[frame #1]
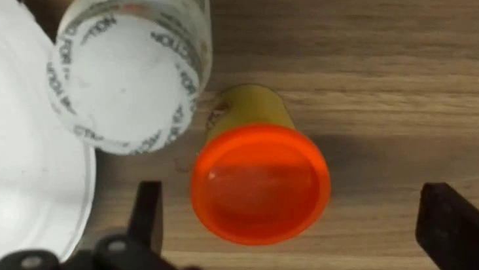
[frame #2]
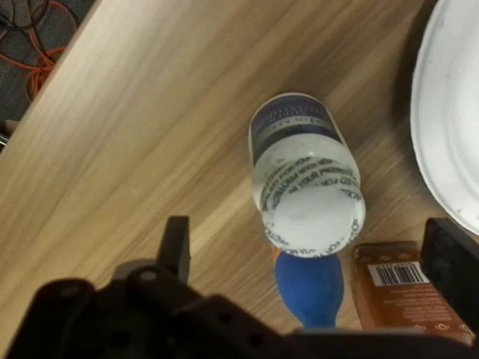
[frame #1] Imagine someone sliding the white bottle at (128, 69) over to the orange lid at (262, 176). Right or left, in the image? right
